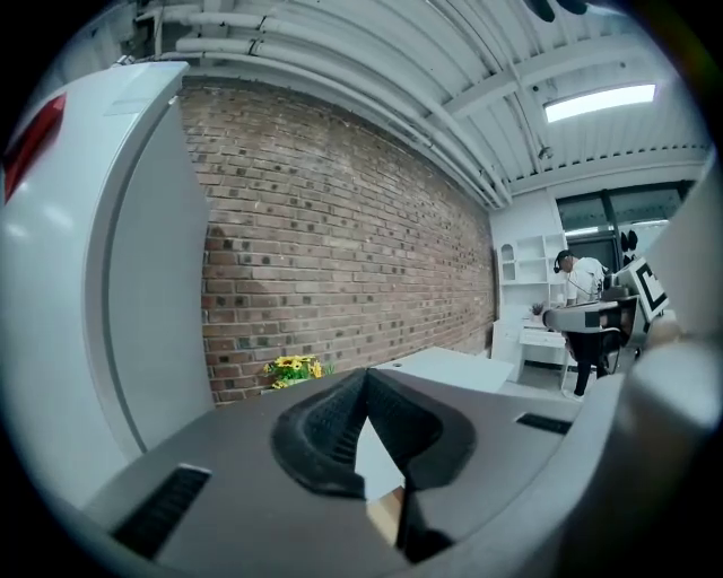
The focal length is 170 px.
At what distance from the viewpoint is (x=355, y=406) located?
0.084 meters

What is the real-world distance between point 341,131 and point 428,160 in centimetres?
98.0

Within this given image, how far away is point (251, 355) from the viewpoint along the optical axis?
1.990 feet

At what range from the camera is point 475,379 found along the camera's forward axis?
0.671 metres

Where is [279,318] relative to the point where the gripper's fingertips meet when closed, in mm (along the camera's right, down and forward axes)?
(-359, 77, 571)

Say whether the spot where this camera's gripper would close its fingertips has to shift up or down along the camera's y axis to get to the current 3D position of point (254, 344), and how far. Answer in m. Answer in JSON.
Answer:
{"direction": "down", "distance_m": 0.181}

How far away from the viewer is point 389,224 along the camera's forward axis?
3.414 feet

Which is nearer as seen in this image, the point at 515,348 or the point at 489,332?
the point at 515,348

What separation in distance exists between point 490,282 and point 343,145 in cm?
248.4

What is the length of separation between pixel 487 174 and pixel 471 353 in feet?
7.039

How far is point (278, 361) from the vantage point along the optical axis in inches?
24.63

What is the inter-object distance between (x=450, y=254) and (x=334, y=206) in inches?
45.14

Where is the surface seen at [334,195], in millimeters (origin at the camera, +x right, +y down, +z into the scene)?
(-143, -497, 836)

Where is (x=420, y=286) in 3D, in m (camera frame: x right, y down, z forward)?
(0.428, -0.018, 1.192)

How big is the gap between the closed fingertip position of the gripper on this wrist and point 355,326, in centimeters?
78.9

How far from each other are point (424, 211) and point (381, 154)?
21.81 inches

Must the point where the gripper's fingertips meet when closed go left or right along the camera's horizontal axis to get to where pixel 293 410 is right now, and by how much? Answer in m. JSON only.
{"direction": "left", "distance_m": 0.035}

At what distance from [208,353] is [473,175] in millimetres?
2589

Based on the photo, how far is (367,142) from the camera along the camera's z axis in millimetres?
975

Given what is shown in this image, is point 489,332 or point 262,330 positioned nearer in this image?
point 262,330

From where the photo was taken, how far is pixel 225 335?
556 mm

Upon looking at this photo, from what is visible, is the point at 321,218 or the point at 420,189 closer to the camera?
the point at 321,218

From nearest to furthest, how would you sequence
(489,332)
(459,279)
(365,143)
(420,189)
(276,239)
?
1. (276,239)
2. (365,143)
3. (420,189)
4. (459,279)
5. (489,332)

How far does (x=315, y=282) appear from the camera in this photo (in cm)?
77.6

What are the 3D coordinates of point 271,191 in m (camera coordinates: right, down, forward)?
(-0.411, -0.446, 0.662)

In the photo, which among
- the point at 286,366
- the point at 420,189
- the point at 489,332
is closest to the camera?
the point at 286,366

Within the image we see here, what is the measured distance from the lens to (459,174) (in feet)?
5.105
